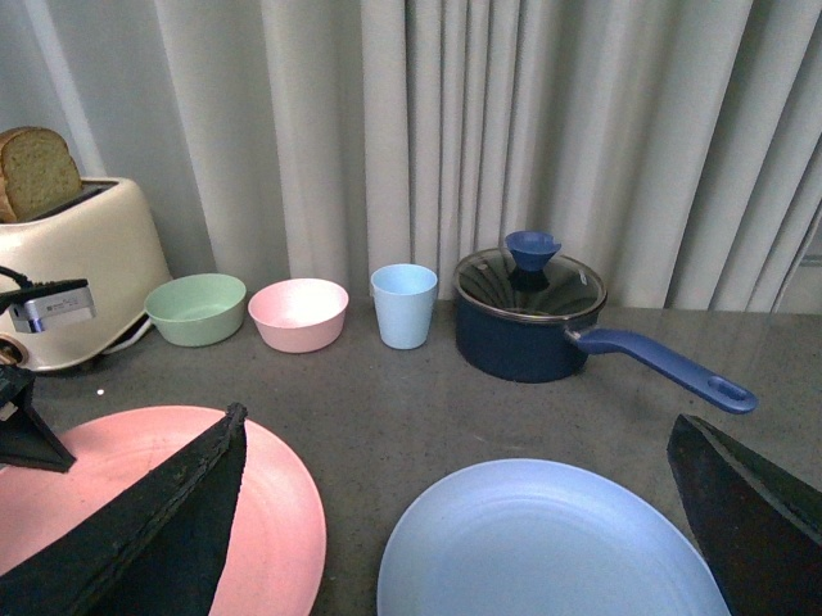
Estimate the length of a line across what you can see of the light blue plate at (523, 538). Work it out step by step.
Real span: about 21.2 cm
Edges: (391, 537), (683, 537)
Span in pixels = 683 - 391 = 292 px
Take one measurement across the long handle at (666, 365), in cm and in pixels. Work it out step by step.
Real span: about 15.9 cm
Edges: (584, 331), (757, 403)
Span in pixels = sqrt((757 - 584)^2 + (403 - 331)^2) = 187 px
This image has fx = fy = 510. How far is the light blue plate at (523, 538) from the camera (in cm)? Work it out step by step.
Distance = focal length * real span / span in pixels = 510 * 21.2 / 292 = 37.0 cm
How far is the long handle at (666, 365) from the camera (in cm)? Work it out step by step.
Distance = focal length * real span / span in pixels = 510 * 15.9 / 187 = 43.4 cm
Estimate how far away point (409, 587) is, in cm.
33.9
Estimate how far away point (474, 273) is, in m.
0.586
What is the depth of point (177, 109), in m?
0.619
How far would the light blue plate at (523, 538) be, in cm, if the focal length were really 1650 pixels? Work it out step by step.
Distance = focal length * real span / span in pixels = 1650 * 21.2 / 292 = 119.8 cm
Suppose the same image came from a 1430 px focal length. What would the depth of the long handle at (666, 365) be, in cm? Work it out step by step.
Distance = focal length * real span / span in pixels = 1430 * 15.9 / 187 = 121.6 cm
